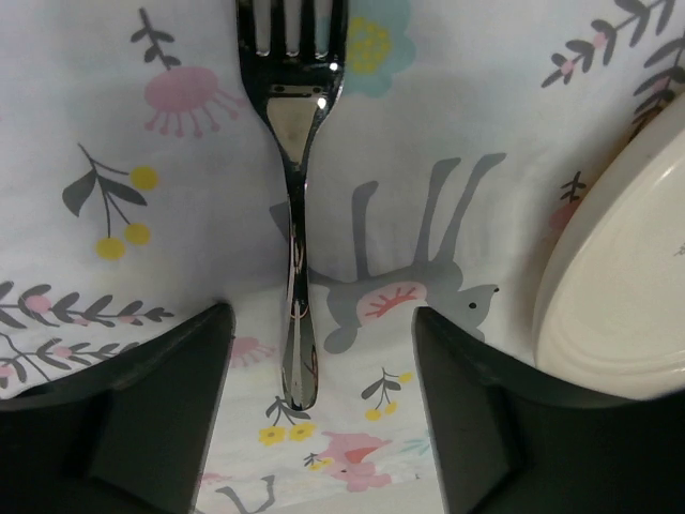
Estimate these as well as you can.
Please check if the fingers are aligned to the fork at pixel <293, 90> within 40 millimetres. no
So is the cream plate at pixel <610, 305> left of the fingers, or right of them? right
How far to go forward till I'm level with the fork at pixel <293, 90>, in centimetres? 1.8 centimetres
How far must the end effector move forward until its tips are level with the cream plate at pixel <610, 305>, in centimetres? 1.9 centimetres
